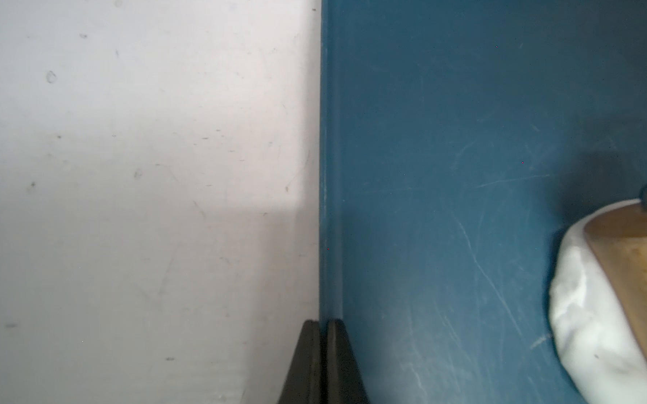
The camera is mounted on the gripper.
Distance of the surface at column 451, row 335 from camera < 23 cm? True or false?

True

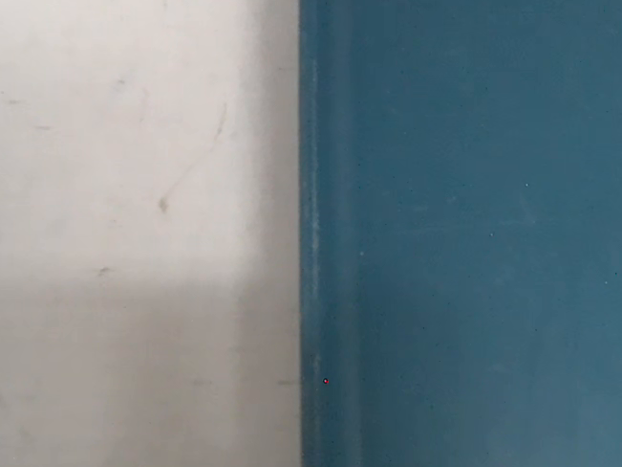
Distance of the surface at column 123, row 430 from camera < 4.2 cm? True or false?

False

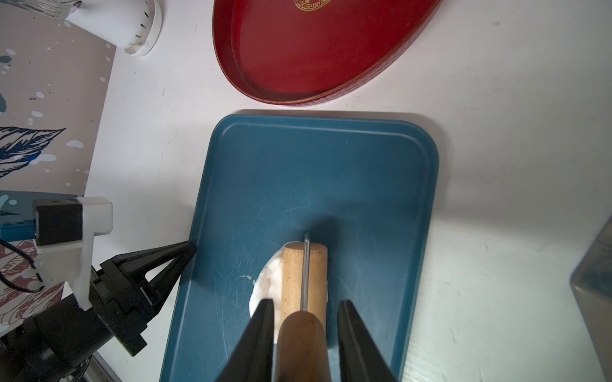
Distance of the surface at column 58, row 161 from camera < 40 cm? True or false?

False

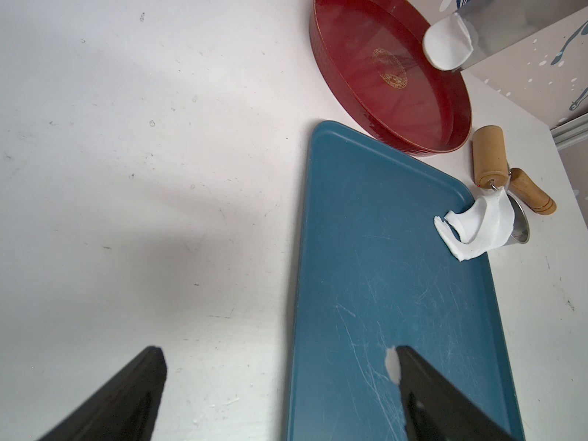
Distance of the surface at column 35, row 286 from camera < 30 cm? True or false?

True

